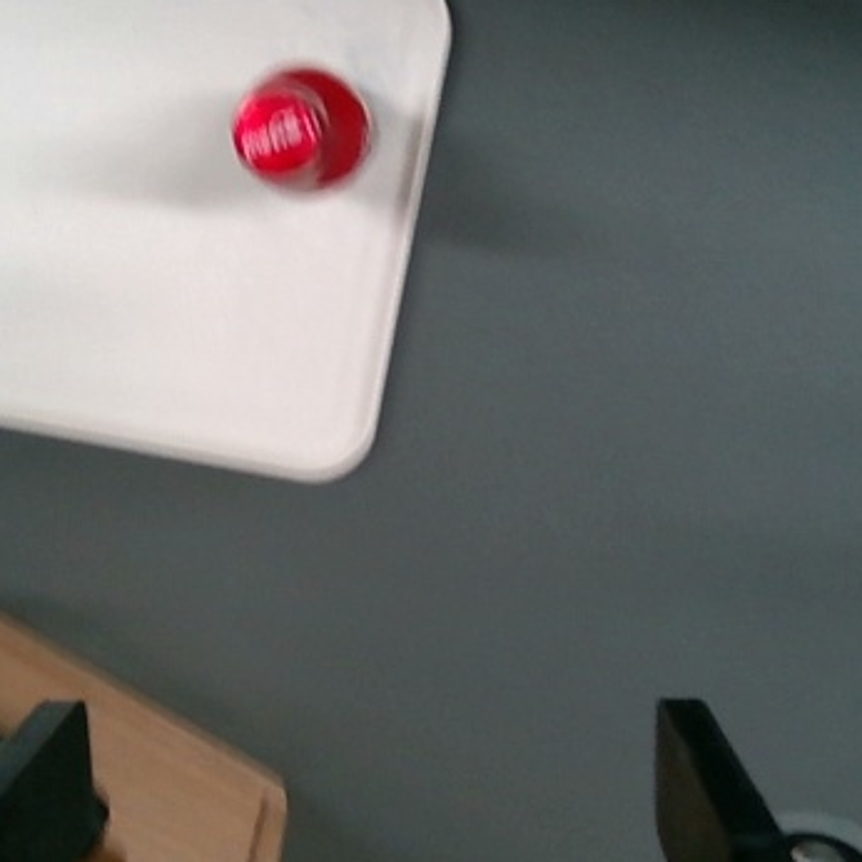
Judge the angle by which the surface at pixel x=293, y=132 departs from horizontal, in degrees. 15°
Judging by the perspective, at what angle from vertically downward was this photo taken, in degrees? 18°
